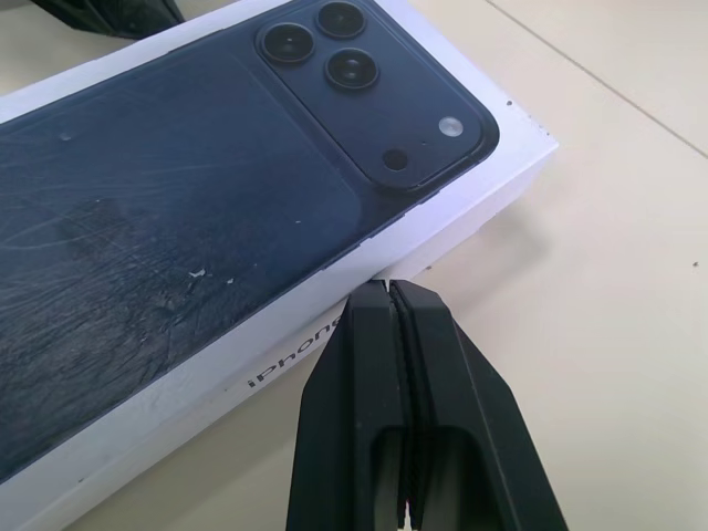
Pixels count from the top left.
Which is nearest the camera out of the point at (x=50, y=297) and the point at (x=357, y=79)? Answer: the point at (x=50, y=297)
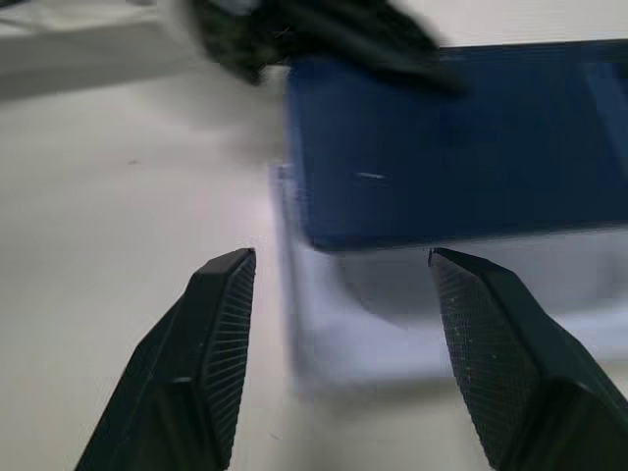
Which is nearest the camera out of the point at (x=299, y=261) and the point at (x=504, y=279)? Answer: the point at (x=504, y=279)
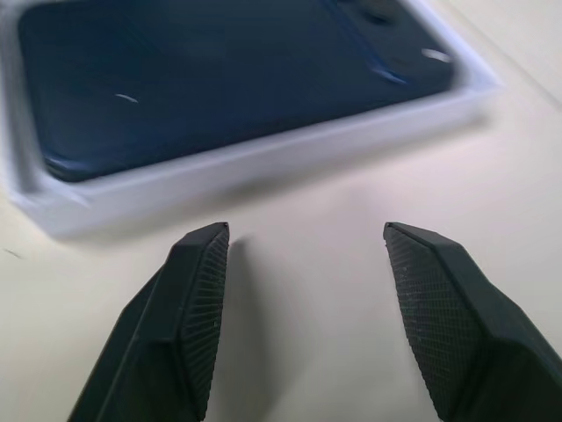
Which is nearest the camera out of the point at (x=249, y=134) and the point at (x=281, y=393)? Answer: the point at (x=281, y=393)
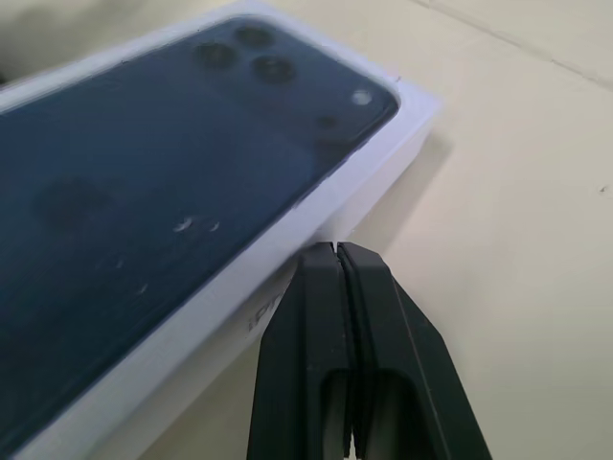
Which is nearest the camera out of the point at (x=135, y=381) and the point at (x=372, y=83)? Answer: the point at (x=135, y=381)
